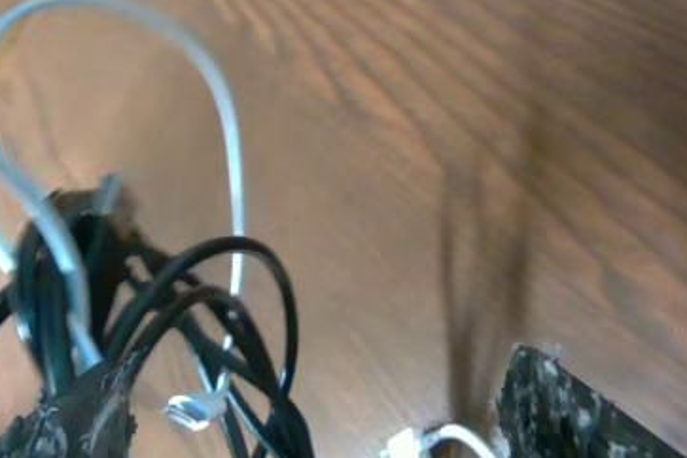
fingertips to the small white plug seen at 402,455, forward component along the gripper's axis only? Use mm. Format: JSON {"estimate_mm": 103}
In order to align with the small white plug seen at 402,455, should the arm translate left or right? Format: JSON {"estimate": "right"}
